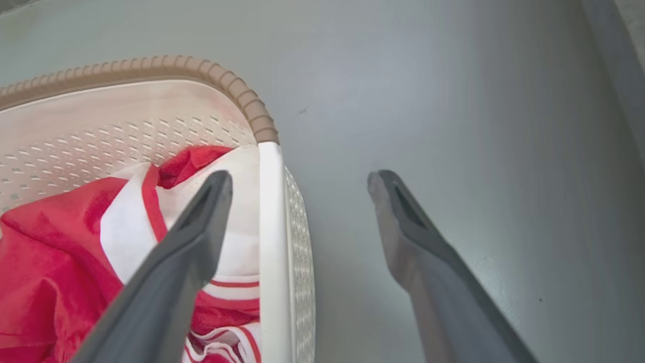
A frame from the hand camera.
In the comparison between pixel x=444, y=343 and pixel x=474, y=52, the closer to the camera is pixel x=444, y=343.
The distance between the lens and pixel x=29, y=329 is 192 millimeters.
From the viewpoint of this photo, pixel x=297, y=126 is 283 millimeters away.
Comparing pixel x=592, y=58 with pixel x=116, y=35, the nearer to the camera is pixel x=592, y=58.
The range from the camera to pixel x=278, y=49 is 296 millimeters.
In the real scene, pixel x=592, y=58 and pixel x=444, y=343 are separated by 269 millimeters, point to point.
